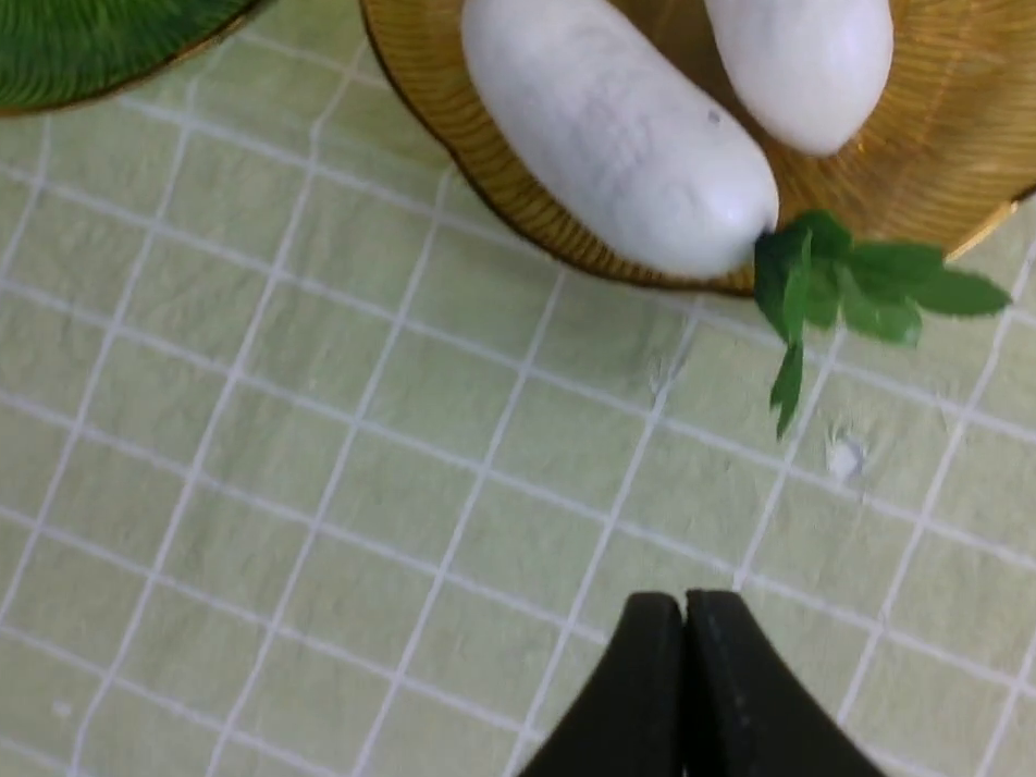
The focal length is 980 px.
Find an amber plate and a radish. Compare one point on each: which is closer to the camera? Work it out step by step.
Amber plate: at (1022, 72), depth ≈ 32.4 cm
Radish: at (804, 47), depth ≈ 28.9 cm
Depths: 28.9 < 32.4
Answer: radish
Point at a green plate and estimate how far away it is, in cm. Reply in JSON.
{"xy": [31, 56], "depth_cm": 35.7}
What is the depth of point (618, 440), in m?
0.345
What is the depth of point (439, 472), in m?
0.351
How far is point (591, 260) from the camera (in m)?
0.316
